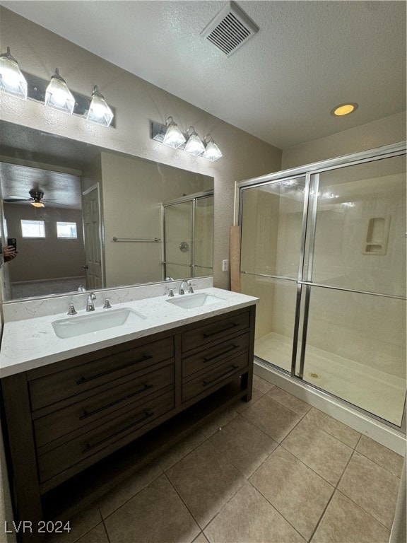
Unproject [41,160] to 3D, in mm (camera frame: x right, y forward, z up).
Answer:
(-924, 1228, 634)

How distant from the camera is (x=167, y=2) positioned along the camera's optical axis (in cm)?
105

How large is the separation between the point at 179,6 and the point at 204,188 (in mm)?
1090

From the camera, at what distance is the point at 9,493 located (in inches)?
34.8

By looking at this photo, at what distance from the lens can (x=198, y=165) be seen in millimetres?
1921

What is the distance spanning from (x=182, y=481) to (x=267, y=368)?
1.22 metres

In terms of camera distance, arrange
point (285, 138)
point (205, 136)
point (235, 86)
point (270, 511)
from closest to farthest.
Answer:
point (270, 511)
point (235, 86)
point (205, 136)
point (285, 138)

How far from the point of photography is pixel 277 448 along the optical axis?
1.41 m

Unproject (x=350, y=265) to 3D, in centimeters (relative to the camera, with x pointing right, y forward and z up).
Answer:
(158, 230, 6)

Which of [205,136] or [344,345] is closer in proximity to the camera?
[205,136]

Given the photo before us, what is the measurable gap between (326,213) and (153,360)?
2330 millimetres

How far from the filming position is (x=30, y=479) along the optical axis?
2.78 feet

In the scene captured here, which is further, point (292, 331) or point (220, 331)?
point (292, 331)

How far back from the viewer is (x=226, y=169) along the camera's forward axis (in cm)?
213

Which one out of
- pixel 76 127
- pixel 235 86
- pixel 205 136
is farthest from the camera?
pixel 205 136

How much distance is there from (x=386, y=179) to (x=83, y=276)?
2.71 m

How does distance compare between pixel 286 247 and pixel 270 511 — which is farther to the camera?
pixel 286 247

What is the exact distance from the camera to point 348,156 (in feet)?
5.08

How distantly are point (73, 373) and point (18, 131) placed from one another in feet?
4.16

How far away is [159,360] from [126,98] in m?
1.71

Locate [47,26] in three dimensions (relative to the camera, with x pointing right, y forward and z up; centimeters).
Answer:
(-83, 115, 131)

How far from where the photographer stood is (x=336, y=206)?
232 cm

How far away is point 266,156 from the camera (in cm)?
250
